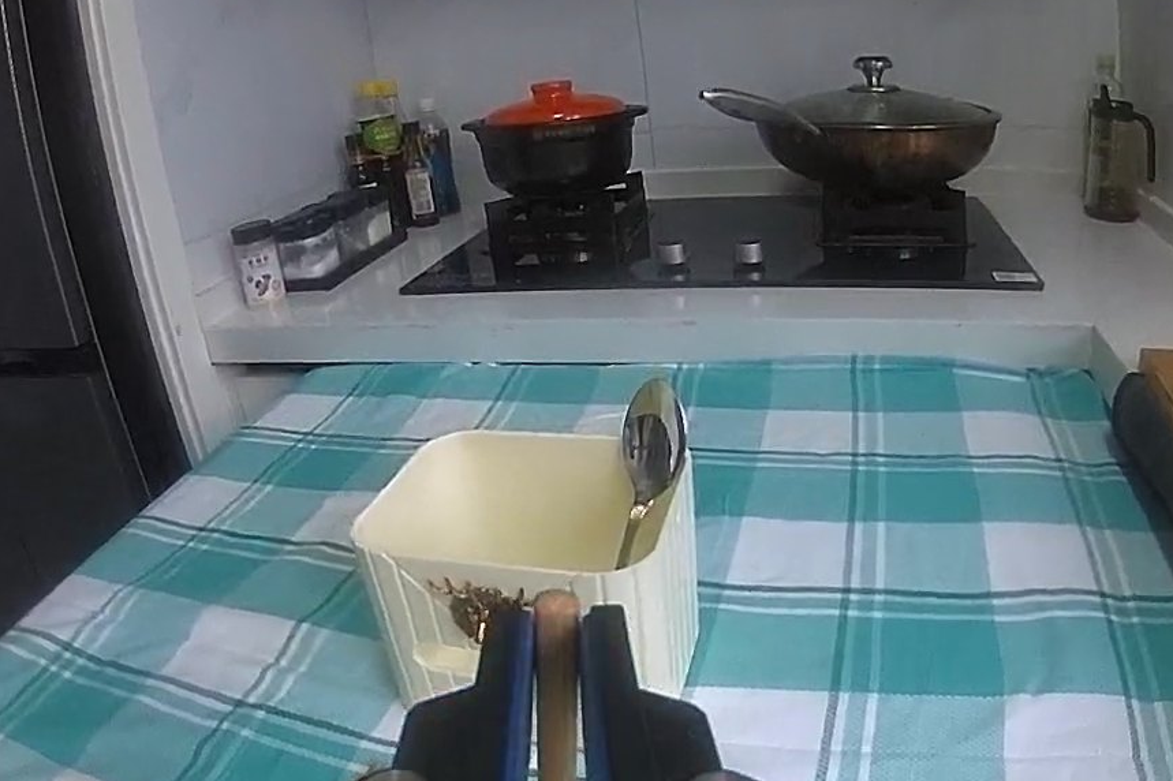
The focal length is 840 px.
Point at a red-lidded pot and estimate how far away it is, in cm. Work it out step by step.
Position in the image: (561, 139)
Opposite edges: (478, 146), (632, 125)
Span in the image = sqrt((632 - 478)**2 + (146 - 125)**2) = 155 px
Actual span ~ 20.0 cm
Depth = focal length * actual span / span in the image = 840 * 20.0 / 155 = 108.4 cm
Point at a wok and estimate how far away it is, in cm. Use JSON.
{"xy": [873, 139], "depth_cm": 83.2}
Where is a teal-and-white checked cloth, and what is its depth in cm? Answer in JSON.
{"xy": [956, 627], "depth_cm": 44.8}
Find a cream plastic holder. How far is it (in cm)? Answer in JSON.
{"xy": [485, 516], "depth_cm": 50.7}
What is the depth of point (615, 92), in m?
1.281
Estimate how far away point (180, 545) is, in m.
0.646
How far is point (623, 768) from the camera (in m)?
0.087
